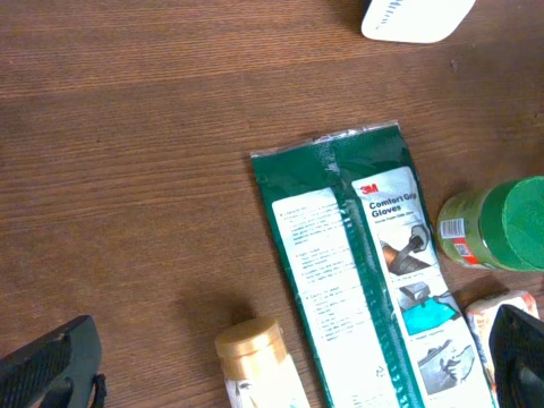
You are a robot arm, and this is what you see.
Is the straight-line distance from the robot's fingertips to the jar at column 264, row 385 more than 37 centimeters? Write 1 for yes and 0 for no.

0

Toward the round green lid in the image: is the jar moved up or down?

Up

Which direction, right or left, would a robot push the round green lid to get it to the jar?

Left

